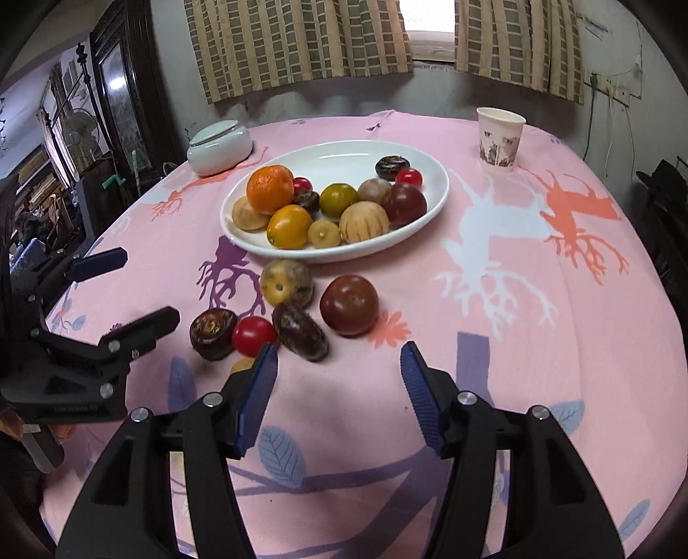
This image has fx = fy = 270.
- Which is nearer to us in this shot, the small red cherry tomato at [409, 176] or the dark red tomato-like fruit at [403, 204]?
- the dark red tomato-like fruit
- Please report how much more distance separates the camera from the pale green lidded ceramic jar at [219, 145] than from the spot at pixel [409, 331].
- 0.232 m
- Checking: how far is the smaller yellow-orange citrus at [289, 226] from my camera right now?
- 0.219 m
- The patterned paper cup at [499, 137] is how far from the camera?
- 0.265 m
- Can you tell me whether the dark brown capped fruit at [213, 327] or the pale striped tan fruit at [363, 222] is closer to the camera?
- the dark brown capped fruit
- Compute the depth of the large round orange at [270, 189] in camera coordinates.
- 0.221 m
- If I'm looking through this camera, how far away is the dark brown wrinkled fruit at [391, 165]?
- 0.294 m
